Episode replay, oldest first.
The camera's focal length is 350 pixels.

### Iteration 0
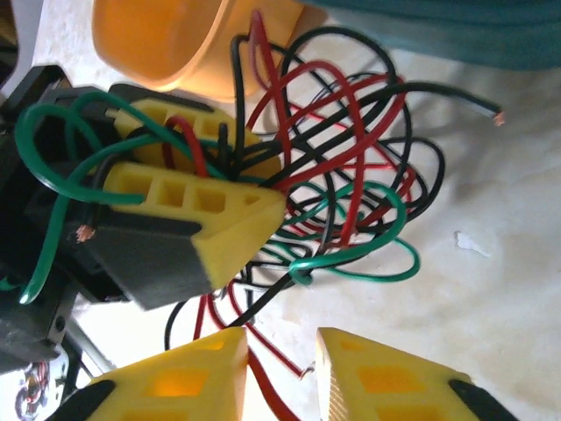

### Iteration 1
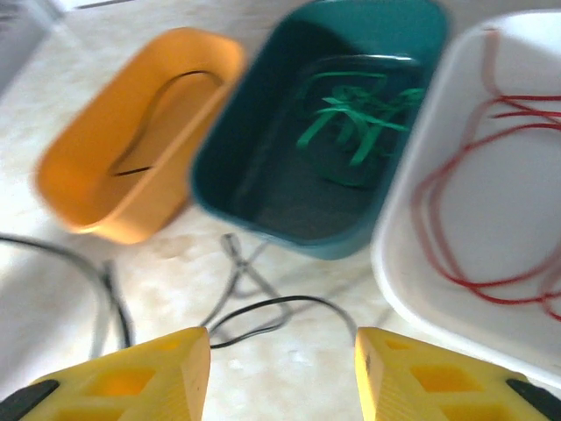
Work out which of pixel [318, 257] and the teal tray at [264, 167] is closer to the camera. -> Pixel [318, 257]
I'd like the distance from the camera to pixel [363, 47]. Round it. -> 0.35 meters
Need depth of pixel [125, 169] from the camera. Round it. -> 0.41 meters
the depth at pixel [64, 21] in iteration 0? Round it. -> 0.47 meters
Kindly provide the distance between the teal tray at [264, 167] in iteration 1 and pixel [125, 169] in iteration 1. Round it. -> 0.18 meters
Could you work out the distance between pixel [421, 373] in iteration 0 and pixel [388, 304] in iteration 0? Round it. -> 0.11 meters
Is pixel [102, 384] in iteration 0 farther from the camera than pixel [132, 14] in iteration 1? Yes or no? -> No
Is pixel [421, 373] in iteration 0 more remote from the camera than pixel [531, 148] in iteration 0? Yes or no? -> No
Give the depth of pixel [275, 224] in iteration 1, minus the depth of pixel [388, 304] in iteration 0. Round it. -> 0.13 meters
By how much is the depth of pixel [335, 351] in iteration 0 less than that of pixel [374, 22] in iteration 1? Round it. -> 0.25 meters
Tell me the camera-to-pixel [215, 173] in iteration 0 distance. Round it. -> 0.12 meters
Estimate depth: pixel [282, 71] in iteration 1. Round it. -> 0.35 meters
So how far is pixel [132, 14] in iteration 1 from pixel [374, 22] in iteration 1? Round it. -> 0.48 meters
